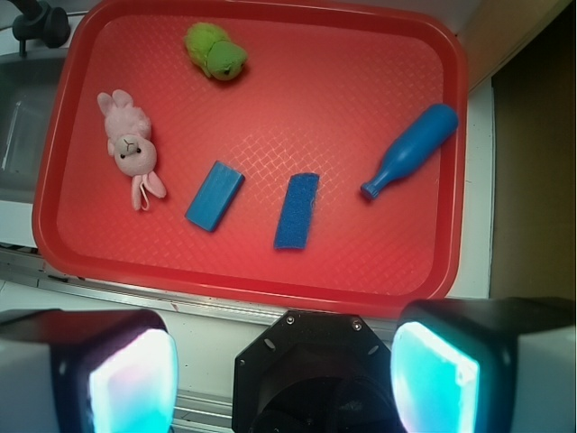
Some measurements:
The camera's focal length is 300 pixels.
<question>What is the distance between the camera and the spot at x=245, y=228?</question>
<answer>approx. 268 mm</answer>
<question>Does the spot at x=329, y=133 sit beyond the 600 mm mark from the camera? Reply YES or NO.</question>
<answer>NO</answer>
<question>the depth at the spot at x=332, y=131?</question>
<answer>approx. 274 mm</answer>
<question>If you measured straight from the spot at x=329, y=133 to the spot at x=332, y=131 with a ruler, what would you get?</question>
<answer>approx. 4 mm</answer>
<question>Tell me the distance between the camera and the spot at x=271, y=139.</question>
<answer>approx. 274 mm</answer>
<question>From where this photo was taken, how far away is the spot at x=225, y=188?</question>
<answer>approx. 262 mm</answer>
